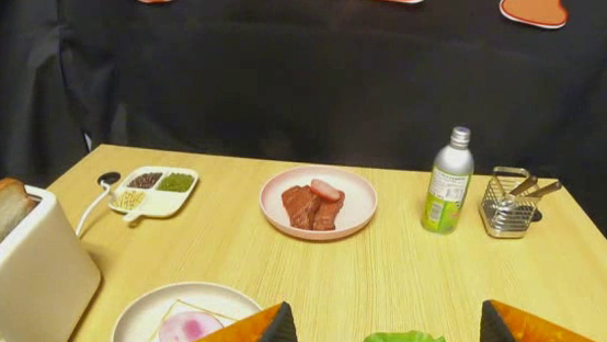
d(the surface at (139, 8), the wooden table at (358, 280)) (m): 0.920
estimated depth of the white plate at (145, 318) (m): 0.401
nearest pick (the surface at (139, 8), the wooden table at (358, 280)): wooden table at (358, 280)
foreground pick, the surface at (364, 93) vs the surface at (196, 262): surface at (196, 262)
the surface at (599, 330) ↔ the white plate at (145, 318) distance (m): 0.611
viewer distance to the surface at (599, 330) (m): 0.321
